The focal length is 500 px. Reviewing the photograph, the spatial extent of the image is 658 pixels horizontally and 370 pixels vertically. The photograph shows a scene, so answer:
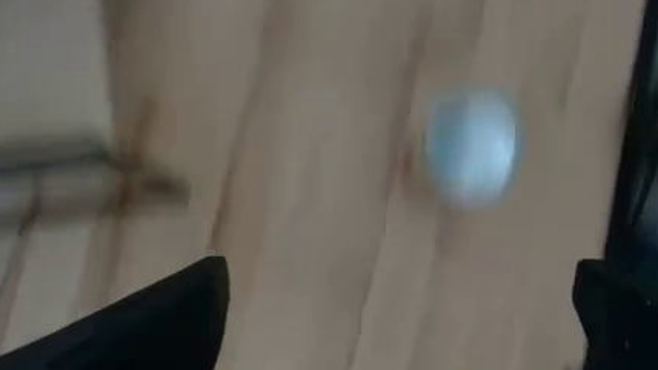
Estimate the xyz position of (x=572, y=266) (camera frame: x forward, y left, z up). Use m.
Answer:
(0.450, -0.229, -0.077)

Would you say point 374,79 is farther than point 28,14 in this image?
Yes

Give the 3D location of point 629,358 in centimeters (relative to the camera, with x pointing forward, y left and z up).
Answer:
(8.4, -5.4, -3.1)

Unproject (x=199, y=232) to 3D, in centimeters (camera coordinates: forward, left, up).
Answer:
(43.0, 11.0, -4.1)

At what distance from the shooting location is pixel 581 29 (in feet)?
1.590

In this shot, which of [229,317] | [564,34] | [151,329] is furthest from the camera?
[564,34]

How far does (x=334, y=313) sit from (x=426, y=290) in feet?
0.278

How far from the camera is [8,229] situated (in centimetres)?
42.0

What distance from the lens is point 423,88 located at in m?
0.463

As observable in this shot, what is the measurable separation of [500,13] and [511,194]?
0.591 feet

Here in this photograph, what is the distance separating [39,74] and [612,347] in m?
0.309

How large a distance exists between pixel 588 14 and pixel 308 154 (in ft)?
1.046

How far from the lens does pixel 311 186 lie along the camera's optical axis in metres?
0.443

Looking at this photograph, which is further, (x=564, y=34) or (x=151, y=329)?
(x=564, y=34)

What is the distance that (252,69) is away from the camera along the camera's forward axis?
45.3 centimetres

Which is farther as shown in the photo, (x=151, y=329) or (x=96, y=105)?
(x=96, y=105)

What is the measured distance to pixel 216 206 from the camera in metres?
0.434

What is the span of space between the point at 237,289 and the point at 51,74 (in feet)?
0.714

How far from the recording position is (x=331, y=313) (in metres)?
0.430

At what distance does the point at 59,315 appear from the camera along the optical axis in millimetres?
413

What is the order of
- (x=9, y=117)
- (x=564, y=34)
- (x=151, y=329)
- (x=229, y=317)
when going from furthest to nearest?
(x=564, y=34), (x=229, y=317), (x=9, y=117), (x=151, y=329)

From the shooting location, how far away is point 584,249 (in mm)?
452

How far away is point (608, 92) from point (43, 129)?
478 mm
